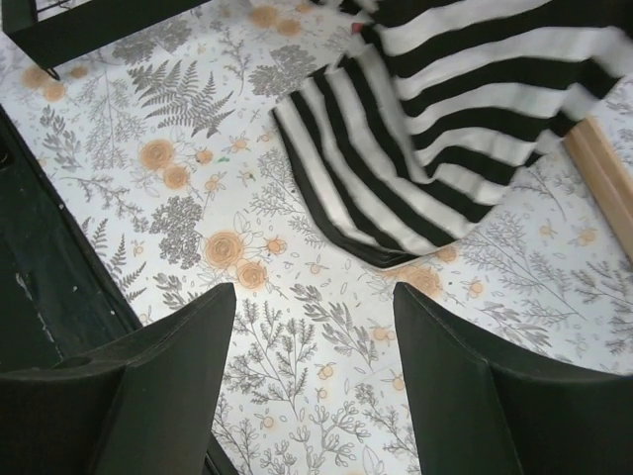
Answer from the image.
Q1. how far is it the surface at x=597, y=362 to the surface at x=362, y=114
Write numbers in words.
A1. Thirty-two centimetres.

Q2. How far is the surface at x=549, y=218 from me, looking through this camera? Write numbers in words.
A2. Forty centimetres.

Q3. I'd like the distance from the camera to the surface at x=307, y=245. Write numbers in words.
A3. Forty centimetres.

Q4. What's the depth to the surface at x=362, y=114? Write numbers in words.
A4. Forty centimetres.

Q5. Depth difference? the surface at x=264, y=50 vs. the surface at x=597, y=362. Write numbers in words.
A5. Fourteen centimetres.

